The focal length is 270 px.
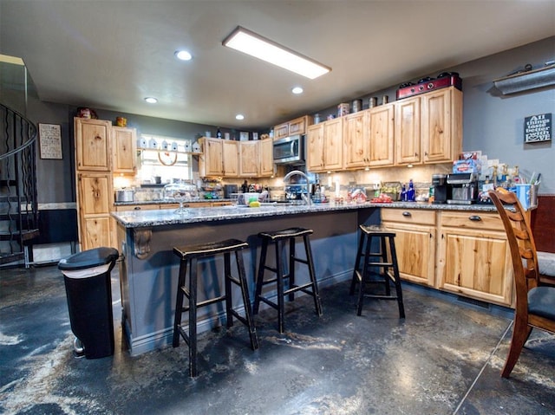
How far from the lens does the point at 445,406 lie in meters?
1.31

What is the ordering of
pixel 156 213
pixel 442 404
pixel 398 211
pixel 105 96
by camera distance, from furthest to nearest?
pixel 105 96 → pixel 398 211 → pixel 156 213 → pixel 442 404

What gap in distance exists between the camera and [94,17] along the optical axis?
6.95 feet

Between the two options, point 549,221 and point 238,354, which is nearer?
point 238,354

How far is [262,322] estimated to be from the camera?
2.16 metres

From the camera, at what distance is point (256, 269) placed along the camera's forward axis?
7.79 ft

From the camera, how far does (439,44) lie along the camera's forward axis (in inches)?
101

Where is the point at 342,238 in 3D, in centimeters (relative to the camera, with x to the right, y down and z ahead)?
(76, 37, 311)

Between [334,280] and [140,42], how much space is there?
3100 millimetres

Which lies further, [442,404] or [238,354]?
[238,354]

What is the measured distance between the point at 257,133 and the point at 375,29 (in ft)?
13.2

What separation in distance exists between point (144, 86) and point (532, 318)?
4.32m

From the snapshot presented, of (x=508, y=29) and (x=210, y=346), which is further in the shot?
(x=508, y=29)

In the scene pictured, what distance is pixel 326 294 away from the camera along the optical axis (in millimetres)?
2742

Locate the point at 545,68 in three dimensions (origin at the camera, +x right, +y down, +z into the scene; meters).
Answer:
(2.43, -1.27, 2.41)

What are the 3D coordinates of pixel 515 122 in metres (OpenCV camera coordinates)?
(2.37, -0.85, 2.64)

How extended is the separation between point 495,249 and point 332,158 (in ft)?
7.76

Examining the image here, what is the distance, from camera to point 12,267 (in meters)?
3.77

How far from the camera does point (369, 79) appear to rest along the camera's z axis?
337 centimetres

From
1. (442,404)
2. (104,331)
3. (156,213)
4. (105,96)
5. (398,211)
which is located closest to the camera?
(442,404)

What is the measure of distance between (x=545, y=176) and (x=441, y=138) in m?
0.95

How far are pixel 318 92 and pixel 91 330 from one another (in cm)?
370

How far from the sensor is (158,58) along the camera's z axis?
9.08 feet
